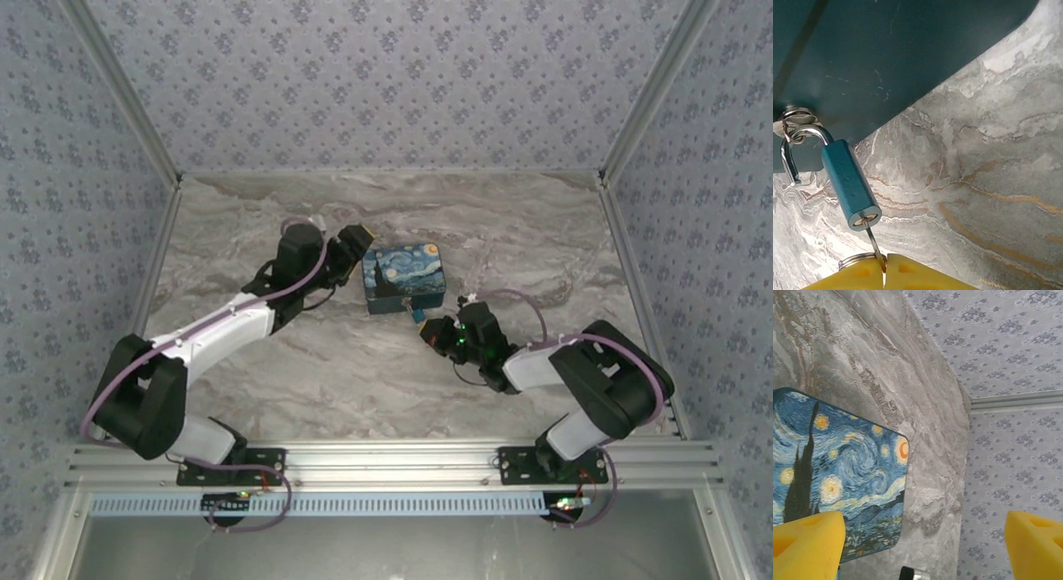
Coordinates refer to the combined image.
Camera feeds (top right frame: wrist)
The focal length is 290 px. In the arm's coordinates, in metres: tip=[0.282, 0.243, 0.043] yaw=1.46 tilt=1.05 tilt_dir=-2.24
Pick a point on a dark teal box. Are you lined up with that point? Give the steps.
Dark teal box: pixel (887, 46)
Going straight down, the gripper lands at: (944, 256)
Gap right in the picture ≈ 0.012 m (as if seen from straight overhead; perspective puts the point's pixel left of the landing spot)
Gap up in the picture ≈ 0.069 m
Picture right, in the arm's axes = (cos(yaw), sin(yaw)) = (cos(1.46), sin(1.46)) = (0.111, 0.994)
Picture up, in the arm's axes = (-sin(yaw), cos(yaw)) = (-0.994, 0.111)
Move = gap right × picture right + gap up × picture up = 0.012 × (0.111, 0.994) + 0.069 × (-0.994, 0.111) = (-0.067, 0.020) m
New position = tip + move = (0.282, 0.243) + (-0.067, 0.020) = (0.215, 0.263) m
Length of the move = √((-0.067)² + 0.020²) = 0.070 m
Lined up (within 0.02 m)? 0.070 ≥ 0.02, so no
